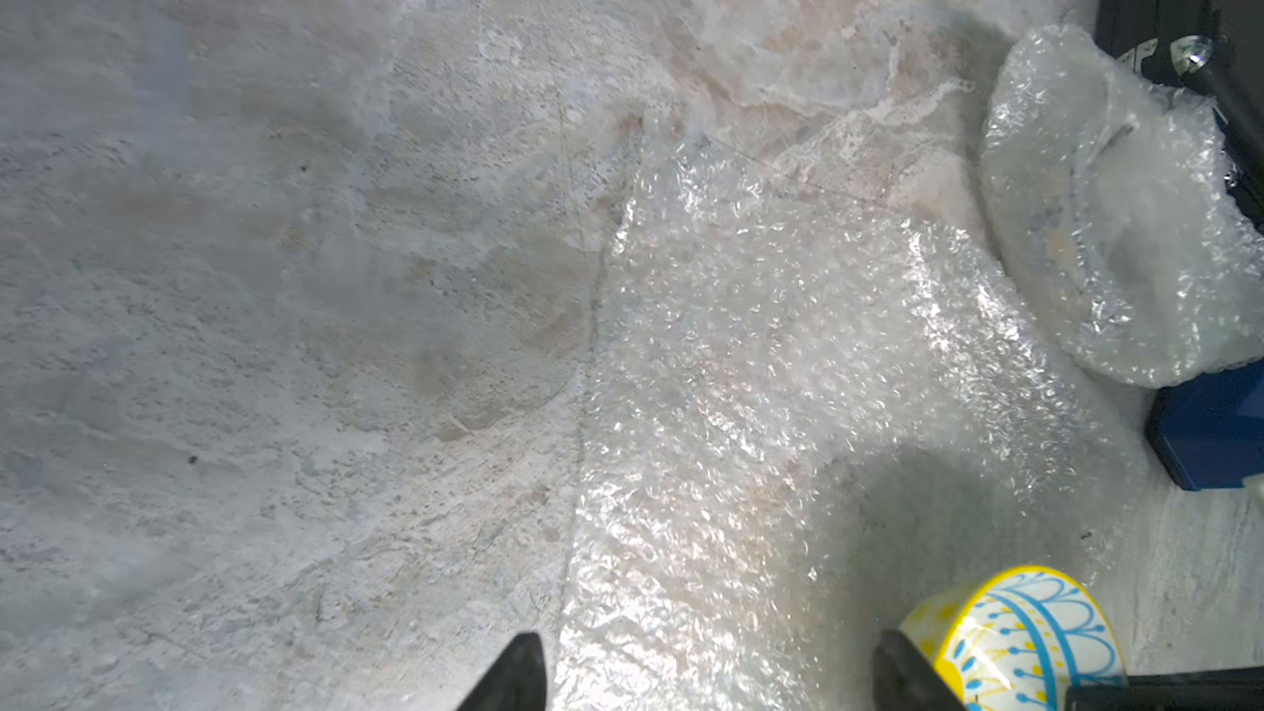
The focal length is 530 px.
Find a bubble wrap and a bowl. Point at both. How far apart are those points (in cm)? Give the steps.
Bubble wrap: pixel (1139, 262), depth ≈ 24.0 cm
Bowl: pixel (1017, 637), depth ≈ 24.0 cm
Difference across the image ≈ 16.7 cm
Depth difference = 24.0 - 24.0 = 0.0 cm
Distance = √(difference across the image² + depth difference²) = √(16.7² + 0.0²) = 16.7 cm
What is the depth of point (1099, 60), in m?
0.247
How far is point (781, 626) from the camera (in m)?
0.220
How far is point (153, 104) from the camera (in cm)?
14.9
